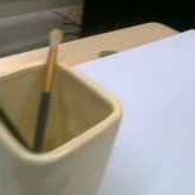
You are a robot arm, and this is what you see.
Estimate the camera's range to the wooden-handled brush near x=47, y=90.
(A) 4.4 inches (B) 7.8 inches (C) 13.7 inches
B
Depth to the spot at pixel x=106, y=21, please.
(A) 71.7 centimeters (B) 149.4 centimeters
B
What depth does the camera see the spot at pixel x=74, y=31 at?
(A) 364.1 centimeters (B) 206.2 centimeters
B
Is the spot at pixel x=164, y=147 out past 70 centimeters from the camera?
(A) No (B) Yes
A
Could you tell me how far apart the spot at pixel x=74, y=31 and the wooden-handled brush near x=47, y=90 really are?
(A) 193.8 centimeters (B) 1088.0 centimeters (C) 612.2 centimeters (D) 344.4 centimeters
A
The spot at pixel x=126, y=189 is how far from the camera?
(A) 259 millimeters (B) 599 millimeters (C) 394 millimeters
A
